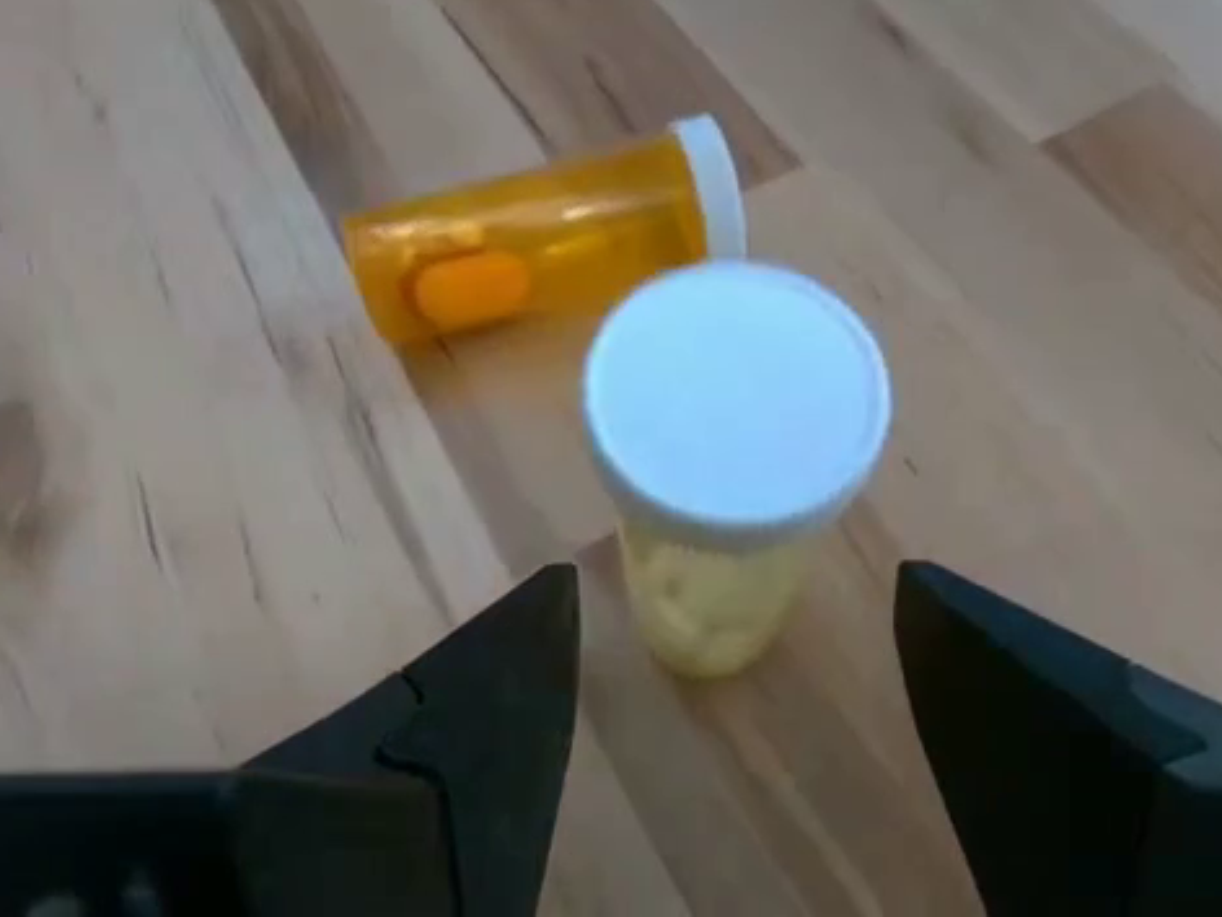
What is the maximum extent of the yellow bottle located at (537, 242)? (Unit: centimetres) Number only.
6.4

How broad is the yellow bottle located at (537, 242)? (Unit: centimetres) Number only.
2.3

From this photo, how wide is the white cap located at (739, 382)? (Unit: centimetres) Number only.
2.6

